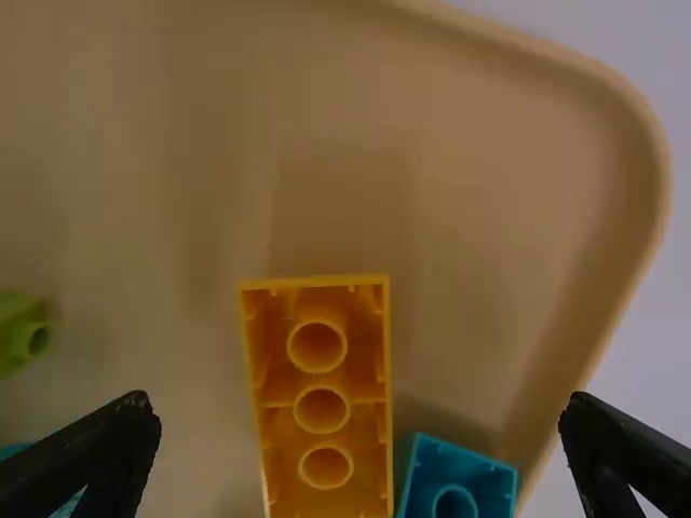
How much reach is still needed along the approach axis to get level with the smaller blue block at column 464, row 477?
0.9 cm.
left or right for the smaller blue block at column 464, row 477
Right.
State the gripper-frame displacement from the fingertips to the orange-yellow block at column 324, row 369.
0.7 cm left, 1.0 cm up and 0.4 cm forward.
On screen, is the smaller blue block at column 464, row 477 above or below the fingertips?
Below.
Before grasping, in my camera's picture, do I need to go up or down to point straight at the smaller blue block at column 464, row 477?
Down.
